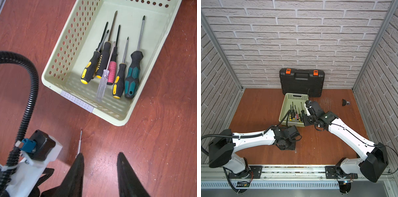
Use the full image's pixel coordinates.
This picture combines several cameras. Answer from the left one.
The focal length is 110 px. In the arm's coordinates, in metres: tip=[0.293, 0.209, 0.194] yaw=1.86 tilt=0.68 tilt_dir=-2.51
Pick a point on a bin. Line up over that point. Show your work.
Bin: pixel (65, 48)
Spot straight below the gripper: (120, 131)
Offset right in the image ≈ -0.124 m
Offset up in the image ≈ 0.191 m
Image right, in the arm's axes = (cos(yaw), sin(yaw)) = (cos(1.86), sin(1.86)) = (-0.285, 0.958)
Image up, in the arm's axes = (-sin(yaw), cos(yaw)) = (-0.958, -0.285)
Move = offset right × image right + offset up × image up = -0.124 × (-0.285, 0.958) + 0.191 × (-0.958, -0.285) = (-0.148, -0.173) m
New position = tip + move = (0.293, 0.209) + (-0.148, -0.173) = (0.145, 0.036) m
Length of the move = √((-0.148)² + (-0.173)²) = 0.228 m
Lined up already (within 0.02 m)? 0.228 ≥ 0.02, so no
